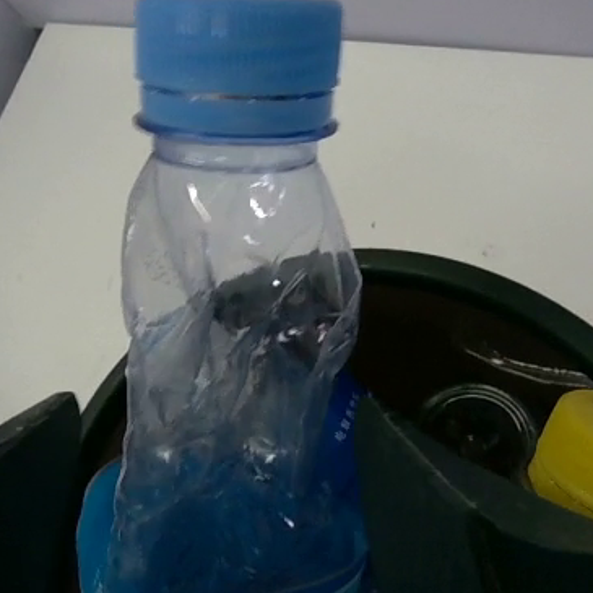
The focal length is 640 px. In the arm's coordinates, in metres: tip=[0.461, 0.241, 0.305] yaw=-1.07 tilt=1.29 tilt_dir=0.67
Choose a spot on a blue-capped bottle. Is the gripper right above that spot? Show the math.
Blue-capped bottle: at (233, 398)
Where the gripper would land: (213, 410)
Gap right in the picture: about 0.012 m
Gap up in the picture: about -0.002 m
Picture right, in the arm's axes = (cos(yaw), sin(yaw)) = (cos(-1.07), sin(-1.07)) = (0.480, -0.877)
Picture up, in the arm's axes = (-sin(yaw), cos(yaw)) = (0.877, 0.480)
Move = gap right * picture right + gap up * picture up = 0.012 * (0.480, -0.877) + (-0.002) * (0.877, 0.480) = (0.004, -0.011) m
Target = tip + move = (0.461, 0.241) + (0.004, -0.011) = (0.465, 0.230) m
Distance to move = sqrt(0.004^2 + (-0.011)^2) = 0.012 m
Lined up (within 0.02 m)? 0.012 < 0.02, so yes
